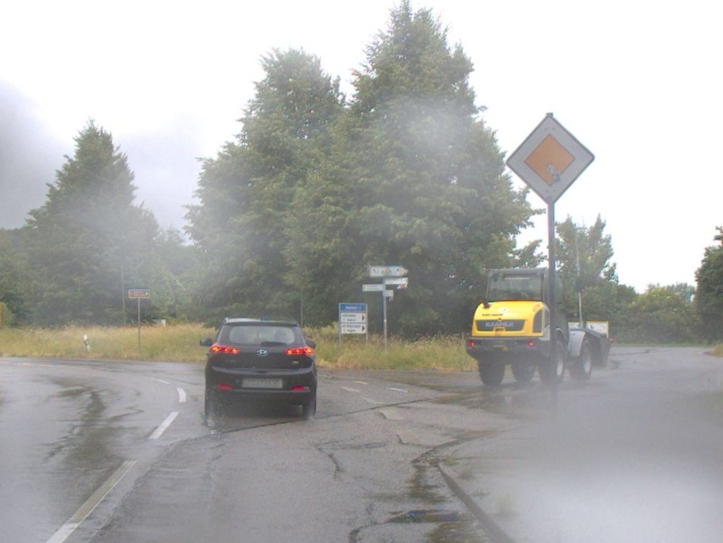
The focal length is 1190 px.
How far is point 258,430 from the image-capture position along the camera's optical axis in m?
15.8

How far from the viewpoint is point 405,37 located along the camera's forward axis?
1113 cm

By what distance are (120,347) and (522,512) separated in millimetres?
40435

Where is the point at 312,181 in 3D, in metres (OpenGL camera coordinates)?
(-1.78, 3.07, -42.79)

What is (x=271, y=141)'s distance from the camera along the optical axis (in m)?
50.8

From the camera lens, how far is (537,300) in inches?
1032

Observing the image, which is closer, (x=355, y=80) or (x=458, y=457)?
(x=458, y=457)

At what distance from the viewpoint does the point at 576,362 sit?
90.3ft

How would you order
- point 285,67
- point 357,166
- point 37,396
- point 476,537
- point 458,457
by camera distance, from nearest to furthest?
1. point 476,537
2. point 458,457
3. point 37,396
4. point 357,166
5. point 285,67

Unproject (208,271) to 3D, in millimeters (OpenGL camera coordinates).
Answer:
(-6418, -2, -49516)

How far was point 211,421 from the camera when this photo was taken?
1698 centimetres

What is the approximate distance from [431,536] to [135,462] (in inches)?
189

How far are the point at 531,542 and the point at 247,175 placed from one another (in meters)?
43.6

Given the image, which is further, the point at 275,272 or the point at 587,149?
the point at 275,272

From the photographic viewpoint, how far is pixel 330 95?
52223 millimetres

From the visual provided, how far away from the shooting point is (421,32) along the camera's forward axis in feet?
36.8

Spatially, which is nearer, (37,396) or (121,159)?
(37,396)

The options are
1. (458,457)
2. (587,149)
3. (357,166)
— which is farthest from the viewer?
(357,166)

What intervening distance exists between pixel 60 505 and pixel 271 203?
39.1 metres

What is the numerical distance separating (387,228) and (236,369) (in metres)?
23.2

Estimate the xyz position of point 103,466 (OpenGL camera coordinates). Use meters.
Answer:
(-2.67, -1.92, -12.06)

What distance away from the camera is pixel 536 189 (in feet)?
37.0

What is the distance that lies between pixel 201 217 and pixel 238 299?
426 centimetres
